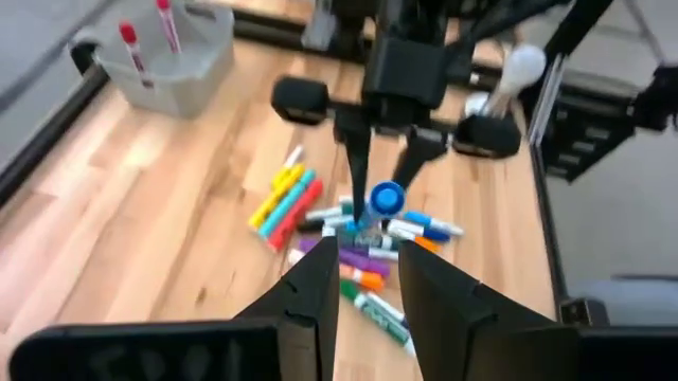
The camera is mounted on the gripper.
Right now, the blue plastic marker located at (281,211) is thirty-six centimetres from the gripper tips.
